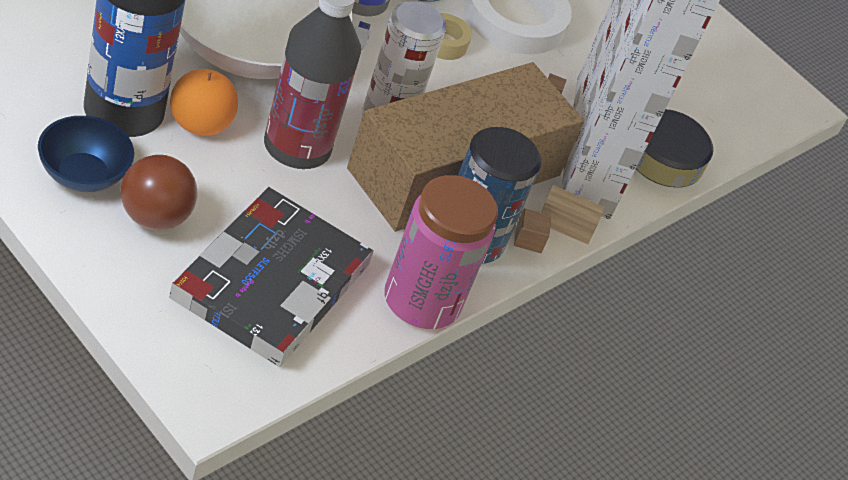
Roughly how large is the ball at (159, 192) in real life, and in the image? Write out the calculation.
True size ≈ 6.5 cm
Endpoints: (127, 171), (190, 213)
Size in pixels = √((190 - 127)² + (213 - 171)²) = 76 px
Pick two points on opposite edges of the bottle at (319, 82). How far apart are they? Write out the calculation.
True size ≈ 6.5 cm
Endpoints: (279, 73), (349, 90)
Size in pixels = √((349 - 279)² + (90 - 73)²) = 72 px
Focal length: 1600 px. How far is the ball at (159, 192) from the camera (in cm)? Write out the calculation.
Depth = focal length × true size / size in pixels = 1600 × 6.5 / 76 = 136.8 cm
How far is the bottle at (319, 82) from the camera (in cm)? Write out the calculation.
Depth = focal length × true size / size in pixels = 1600 × 6.5 / 72 = 144.4 cm
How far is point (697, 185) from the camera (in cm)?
163.1
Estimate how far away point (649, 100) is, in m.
1.45
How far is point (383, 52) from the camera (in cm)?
150.6
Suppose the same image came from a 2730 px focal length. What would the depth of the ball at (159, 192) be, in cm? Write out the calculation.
Depth = focal length × true size / size in pixels = 2730 × 6.5 / 76 = 233.5 cm
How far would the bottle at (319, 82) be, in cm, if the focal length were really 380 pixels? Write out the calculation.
Depth = focal length × true size / size in pixels = 380 × 6.5 / 72 = 34.3 cm
